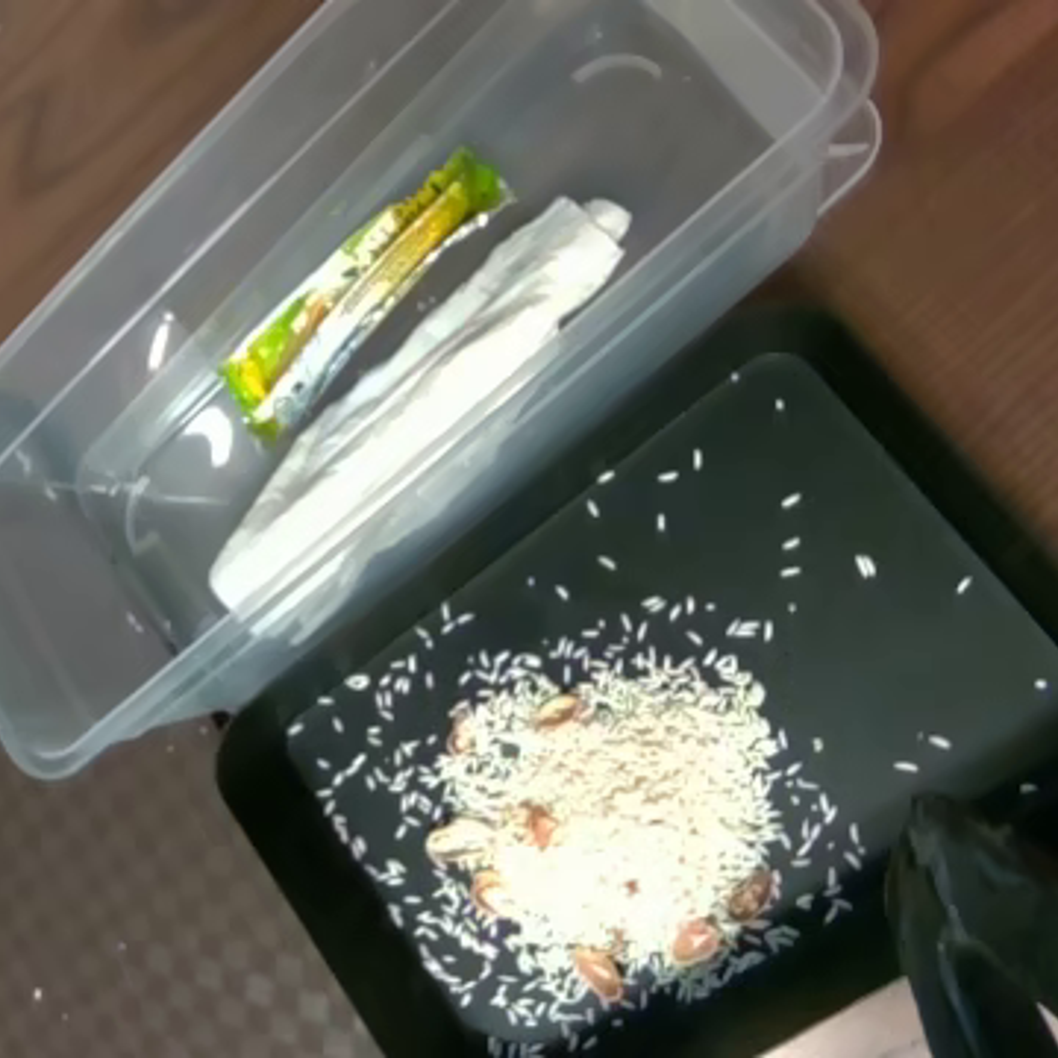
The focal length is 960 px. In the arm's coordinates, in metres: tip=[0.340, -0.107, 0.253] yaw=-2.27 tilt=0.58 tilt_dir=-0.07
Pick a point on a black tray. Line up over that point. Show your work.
Black tray: pixel (909, 650)
Where the gripper would land: (677, 649)
Gap right in the image ≈ 0.073 m
Gap up in the image ≈ 0.001 m
Image right, in the arm's axes = (cos(yaw), sin(yaw)) = (cos(-2.27), sin(-2.27)) = (-0.644, -0.765)
Image up, in the arm's axes = (-sin(yaw), cos(yaw)) = (0.765, -0.644)
Move = gap right × image right + gap up × image up = 0.073 × (-0.644, -0.765) + 0.001 × (0.765, -0.644) = (-0.046, -0.056) m
Target = tip + move = (0.340, -0.107) + (-0.046, -0.056) = (0.294, -0.163) m
Length of the move = √((-0.046)² + (-0.056)²) = 0.072 m
Lined up already (within 0.02 m)? 0.072 ≥ 0.02, so no
